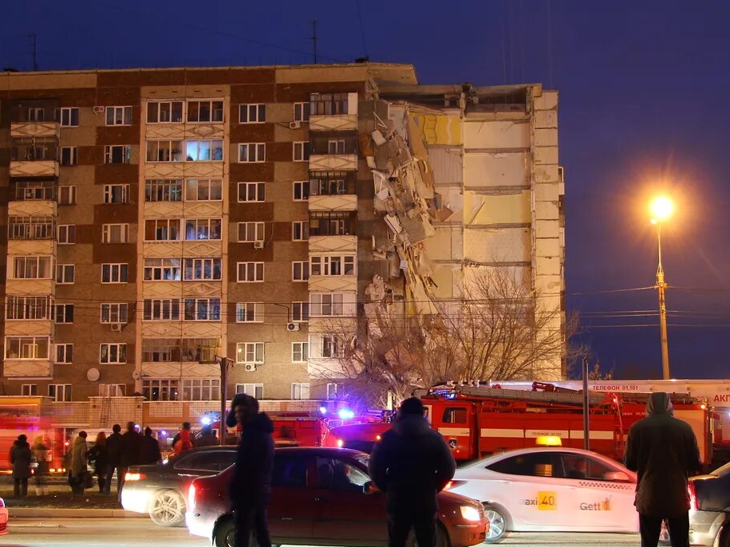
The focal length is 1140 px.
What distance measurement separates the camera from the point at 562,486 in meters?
18.0

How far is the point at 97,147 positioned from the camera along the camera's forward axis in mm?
74609

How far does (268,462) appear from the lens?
11162 millimetres

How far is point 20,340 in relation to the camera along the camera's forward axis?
73.7 m

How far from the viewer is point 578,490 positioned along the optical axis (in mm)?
17940

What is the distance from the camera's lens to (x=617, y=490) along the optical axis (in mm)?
17907

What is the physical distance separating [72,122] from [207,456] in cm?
5732

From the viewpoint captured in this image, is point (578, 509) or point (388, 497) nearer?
point (388, 497)

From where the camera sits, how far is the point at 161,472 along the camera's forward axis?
70.1 ft

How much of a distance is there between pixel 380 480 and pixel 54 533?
11944 millimetres

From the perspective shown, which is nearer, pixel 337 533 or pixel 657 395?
pixel 657 395

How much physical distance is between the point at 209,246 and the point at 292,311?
6.90 m

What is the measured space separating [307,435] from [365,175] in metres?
38.3

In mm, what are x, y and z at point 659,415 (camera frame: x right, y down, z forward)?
(2661, 1288, 10205)

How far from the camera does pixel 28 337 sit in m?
73.5

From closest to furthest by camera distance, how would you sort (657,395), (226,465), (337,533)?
1. (657,395)
2. (337,533)
3. (226,465)

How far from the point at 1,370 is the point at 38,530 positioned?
55942 mm

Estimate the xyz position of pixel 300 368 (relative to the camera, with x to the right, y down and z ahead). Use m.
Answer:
(-4.04, 5.97, 71.34)

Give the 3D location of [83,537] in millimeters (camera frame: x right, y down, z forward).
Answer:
(-4673, 4392, 18989)

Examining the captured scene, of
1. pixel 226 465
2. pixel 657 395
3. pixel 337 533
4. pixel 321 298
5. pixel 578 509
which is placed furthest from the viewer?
pixel 321 298

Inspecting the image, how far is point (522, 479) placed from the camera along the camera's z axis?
18.1 metres

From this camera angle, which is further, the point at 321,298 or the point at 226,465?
the point at 321,298

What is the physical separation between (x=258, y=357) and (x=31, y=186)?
18.8 m
